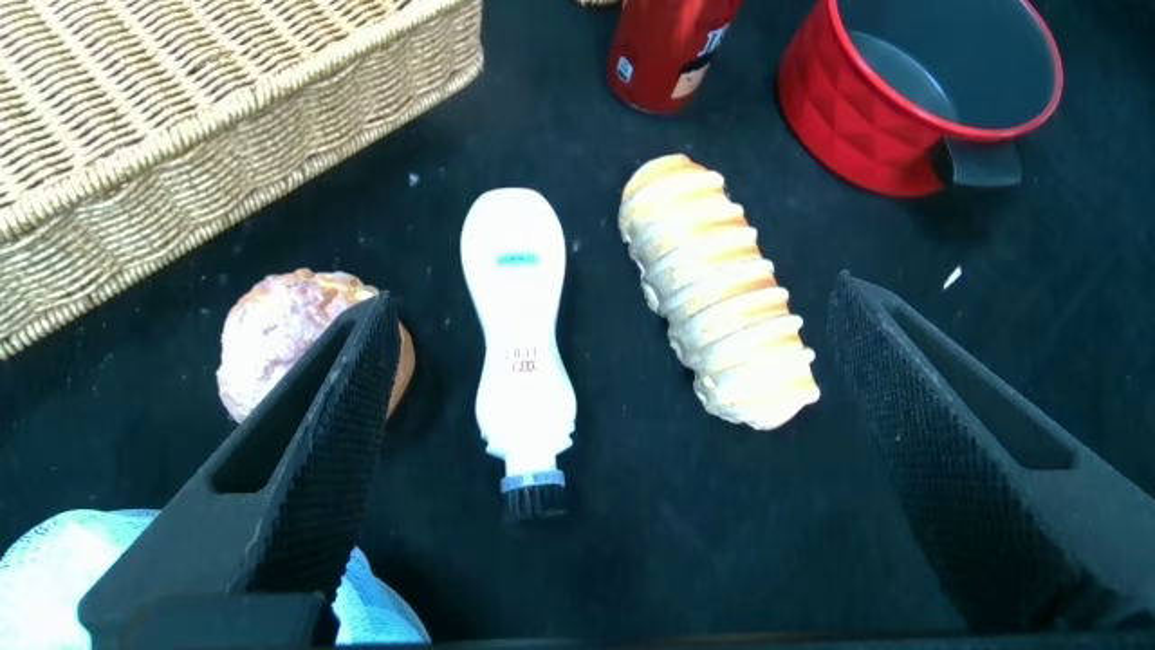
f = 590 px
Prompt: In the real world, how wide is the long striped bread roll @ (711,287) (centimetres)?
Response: 5.9 cm

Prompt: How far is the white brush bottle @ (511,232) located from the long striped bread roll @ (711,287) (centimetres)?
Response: 9.7 cm

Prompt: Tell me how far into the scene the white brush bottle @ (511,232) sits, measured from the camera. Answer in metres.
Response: 0.265 m

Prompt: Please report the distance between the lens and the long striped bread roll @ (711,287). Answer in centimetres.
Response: 27.3 cm

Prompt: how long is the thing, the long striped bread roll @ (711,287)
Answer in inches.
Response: 5.7 in

